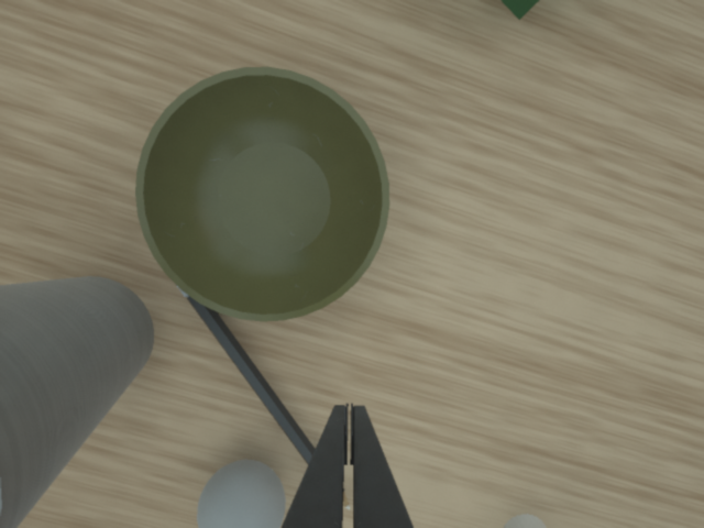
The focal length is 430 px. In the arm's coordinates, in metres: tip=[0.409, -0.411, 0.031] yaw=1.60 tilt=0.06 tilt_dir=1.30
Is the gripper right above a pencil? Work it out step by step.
Pencil: pixel (255, 381)
Going straight down, the gripper lands at: (343, 358)
Error right in the image: about -0.042 m
Error up in the image: about -0.008 m
Image right, in the arm's axes = (cos(yaw), sin(yaw)) = (cos(1.60), sin(1.60)) = (-0.029, 1.000)
Image up, in the arm's axes = (-sin(yaw), cos(yaw)) = (-1.000, -0.029)
Move = error right * image right + error up * image up = -0.042 * (-0.029, 1.000) + (-0.008) * (-1.000, -0.029) = (0.009, -0.042) m
Goal = tip + move = (0.409, -0.411) + (0.009, -0.042) = (0.418, -0.453) m
Length of the move = sqrt(0.009^2 + (-0.042)^2) = 0.043 m
Lined up (within 0.02 m)? 0.043 >= 0.02, so no
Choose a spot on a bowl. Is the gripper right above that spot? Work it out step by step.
Bowl: pixel (262, 194)
Going straight down, the gripper lands at: (343, 358)
Error right in the image: about -0.039 m
Error up in the image: about 0.080 m
Image right, in the arm's axes = (cos(yaw), sin(yaw)) = (cos(1.60), sin(1.60)) = (-0.029, 1.000)
Image up, in the arm's axes = (-sin(yaw), cos(yaw)) = (-1.000, -0.029)
Move = error right * image right + error up * image up = -0.039 * (-0.029, 1.000) + 0.080 * (-1.000, -0.029) = (-0.079, -0.041) m
Goal = tip + move = (0.409, -0.411) + (-0.079, -0.041) = (0.330, -0.452) m
Length of the move = sqrt((-0.079)^2 + (-0.041)^2) = 0.089 m
Lined up (within 0.02 m)? 0.089 >= 0.02, so no
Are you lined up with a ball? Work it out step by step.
Ball: pixel (242, 497)
Going straight down, the gripper lands at: (343, 358)
Error right in the image: about -0.044 m
Error up in the image: about -0.050 m
Image right, in the arm's axes = (cos(yaw), sin(yaw)) = (cos(1.60), sin(1.60)) = (-0.029, 1.000)
Image up, in the arm's axes = (-sin(yaw), cos(yaw)) = (-1.000, -0.029)
Move = error right * image right + error up * image up = -0.044 * (-0.029, 1.000) + (-0.050) * (-1.000, -0.029) = (0.051, -0.043) m
Goal = tip + move = (0.409, -0.411) + (0.051, -0.043) = (0.460, -0.454) m
Length of the move = sqrt(0.051^2 + (-0.043)^2) = 0.067 m
Lined up (within 0.02 m)? 0.067 >= 0.02, so no
